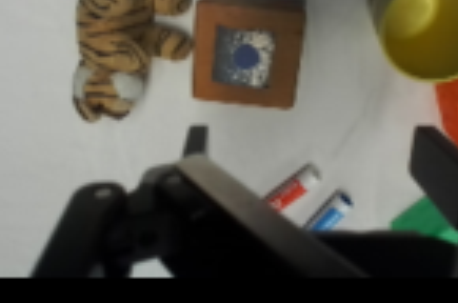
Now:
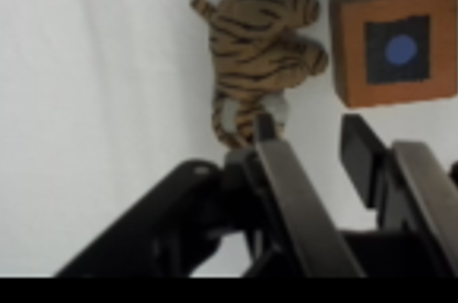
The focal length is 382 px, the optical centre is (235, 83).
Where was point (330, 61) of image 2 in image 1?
[191, 52]
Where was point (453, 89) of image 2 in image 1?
[288, 102]
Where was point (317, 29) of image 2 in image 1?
[185, 21]
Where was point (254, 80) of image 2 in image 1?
[98, 55]
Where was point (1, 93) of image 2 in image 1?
out of view
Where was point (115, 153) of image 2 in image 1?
out of view
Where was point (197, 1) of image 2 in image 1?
out of view
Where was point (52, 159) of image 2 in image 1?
out of view
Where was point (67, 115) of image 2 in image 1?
out of view
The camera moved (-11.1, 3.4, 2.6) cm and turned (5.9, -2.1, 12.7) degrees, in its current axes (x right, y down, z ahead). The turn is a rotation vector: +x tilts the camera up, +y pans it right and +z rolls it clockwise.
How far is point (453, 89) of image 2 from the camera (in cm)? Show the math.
In image 1: (288, 102)
Lens distortion: small
Corrected for the turn = (288, 102) rotated by (-5.9, 2.1, -12.7) degrees = (310, 128)
Parallax in x = 310 - 453 = -143 px
Pixels from centre = 310 - 235 = 75 px
Depth = (focal length * move right - pixels from centre * move ahead) / parallax = (382 * (-11.1) - 75 * 2.6) / (-143) = (-4240.2 - 195) / (-143) = -4435.2 / (-143) = 31.0 cm
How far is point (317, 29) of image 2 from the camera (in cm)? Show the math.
In image 1: (185, 21)
Lens distortion: small
Corrected for the turn = (185, 21) rotated by (-5.9, 2.1, -12.7) degrees = (192, 71)
Parallax in x = 192 - 317 = -125 px
Pixels from centre = 192 - 235 = -43 px
Depth = (focal length * move right - pixels from centre * move ahead) / parallax = (382 * (-11.1) - (-43) * 2.6) / (-125) = (-4240.2 - (-111.8)) / (-125) = -4128.4 / (-125) = 33.0 cm
